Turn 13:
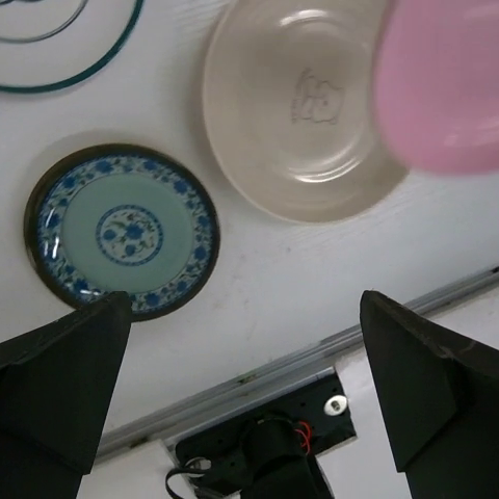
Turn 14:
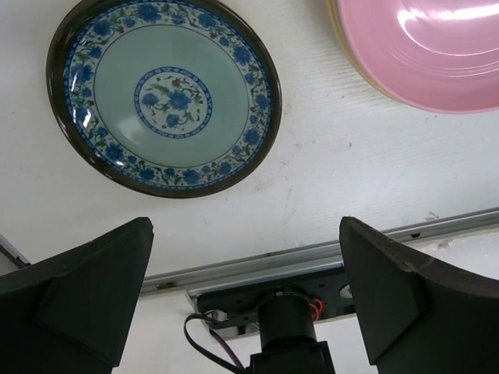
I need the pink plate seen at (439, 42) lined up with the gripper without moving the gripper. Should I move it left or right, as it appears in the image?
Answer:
Left
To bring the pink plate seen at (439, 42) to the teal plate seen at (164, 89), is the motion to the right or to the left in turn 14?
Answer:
Left
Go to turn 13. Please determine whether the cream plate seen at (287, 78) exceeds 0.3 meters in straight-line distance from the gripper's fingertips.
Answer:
No
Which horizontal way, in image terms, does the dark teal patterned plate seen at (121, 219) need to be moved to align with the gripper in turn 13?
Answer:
Right
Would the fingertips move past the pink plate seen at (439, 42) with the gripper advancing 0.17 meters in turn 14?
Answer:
Yes
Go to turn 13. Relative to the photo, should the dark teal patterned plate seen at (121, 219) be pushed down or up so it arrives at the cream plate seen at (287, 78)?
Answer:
Up
